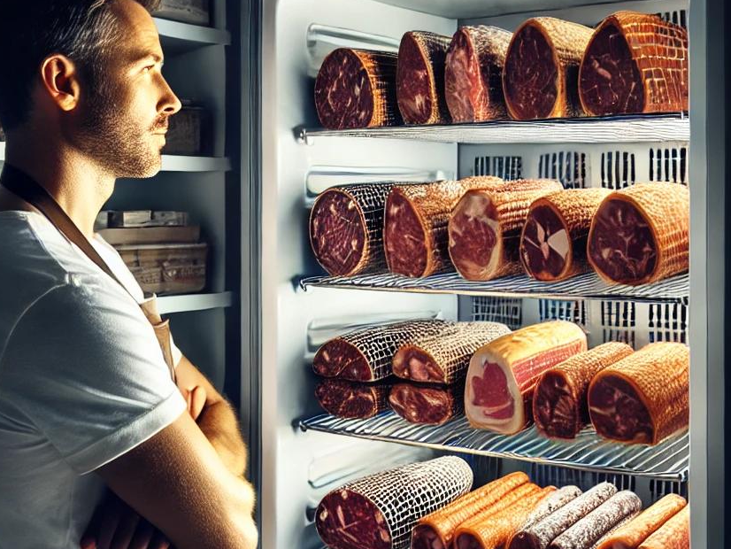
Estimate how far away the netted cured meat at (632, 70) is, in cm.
180.9
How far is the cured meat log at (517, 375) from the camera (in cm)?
203.5
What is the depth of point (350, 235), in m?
2.127
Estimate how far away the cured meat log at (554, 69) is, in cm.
190.5
